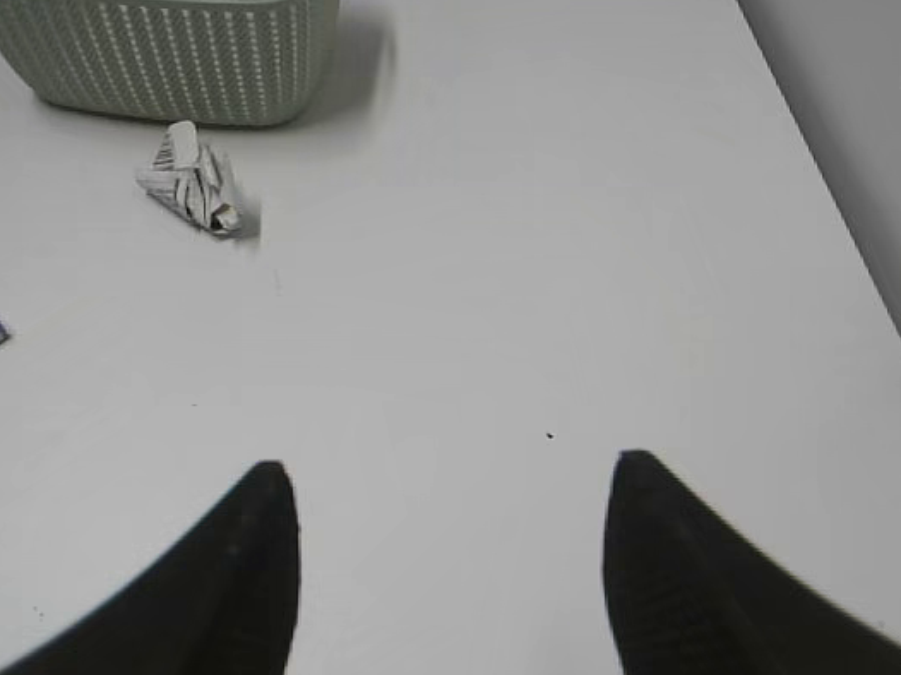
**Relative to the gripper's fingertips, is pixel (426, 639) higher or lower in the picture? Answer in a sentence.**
In the picture, pixel (426, 639) appears lower than the gripper's fingertips.

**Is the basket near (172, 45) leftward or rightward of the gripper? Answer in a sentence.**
Pretty sure it's left.

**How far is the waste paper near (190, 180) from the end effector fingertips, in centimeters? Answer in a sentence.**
I estimate 38.6 cm.

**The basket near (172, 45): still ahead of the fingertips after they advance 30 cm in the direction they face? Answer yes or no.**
Yes.

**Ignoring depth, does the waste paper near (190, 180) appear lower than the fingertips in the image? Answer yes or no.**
No.

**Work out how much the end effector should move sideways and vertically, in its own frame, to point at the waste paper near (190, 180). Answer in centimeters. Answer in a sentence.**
It's 13.8 cm left and 3.4 cm down in the gripper's frame.

